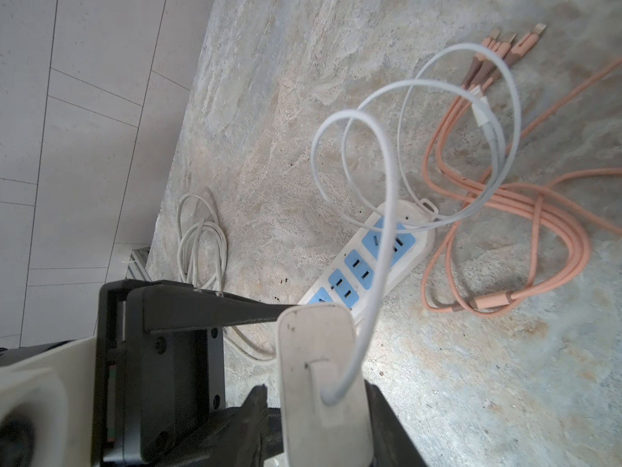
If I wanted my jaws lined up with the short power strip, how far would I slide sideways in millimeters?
Right by 30 mm.

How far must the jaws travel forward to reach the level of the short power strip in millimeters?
140 mm.

